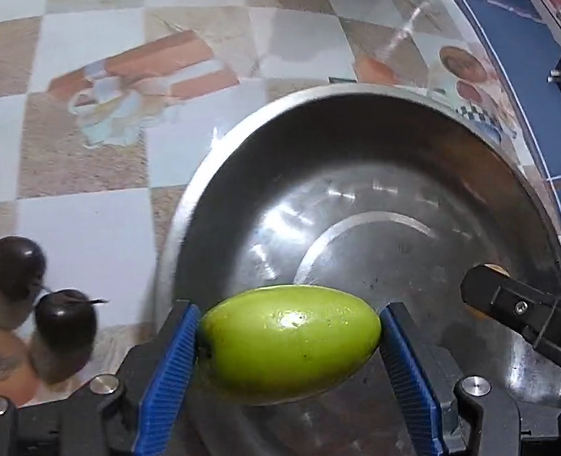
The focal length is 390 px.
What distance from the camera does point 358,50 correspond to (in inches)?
9.52

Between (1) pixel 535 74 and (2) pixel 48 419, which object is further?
(1) pixel 535 74

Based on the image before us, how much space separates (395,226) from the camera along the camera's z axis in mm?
209

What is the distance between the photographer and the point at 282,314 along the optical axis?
0.109 metres

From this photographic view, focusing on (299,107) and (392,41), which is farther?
(392,41)

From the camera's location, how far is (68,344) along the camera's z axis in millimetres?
132

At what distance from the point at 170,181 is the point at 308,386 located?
115 mm

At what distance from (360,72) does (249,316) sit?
0.616ft

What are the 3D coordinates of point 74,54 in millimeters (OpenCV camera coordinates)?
(-116, -95, 183)

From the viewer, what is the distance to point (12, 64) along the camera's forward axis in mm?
170

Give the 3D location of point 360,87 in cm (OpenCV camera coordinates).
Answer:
(4.1, -7.2, 19.0)

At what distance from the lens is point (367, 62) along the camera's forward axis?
240 mm

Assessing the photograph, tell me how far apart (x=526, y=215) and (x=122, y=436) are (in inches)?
9.41

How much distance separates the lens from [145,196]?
0.174 metres

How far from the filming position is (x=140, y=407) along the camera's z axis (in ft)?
0.242

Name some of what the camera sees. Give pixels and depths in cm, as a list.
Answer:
- green oval fruit (288, 344): 10.6 cm
- steel bowl (521, 190): 20.9 cm

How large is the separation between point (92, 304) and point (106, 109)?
0.100m

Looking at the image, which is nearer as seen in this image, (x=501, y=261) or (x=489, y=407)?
(x=489, y=407)
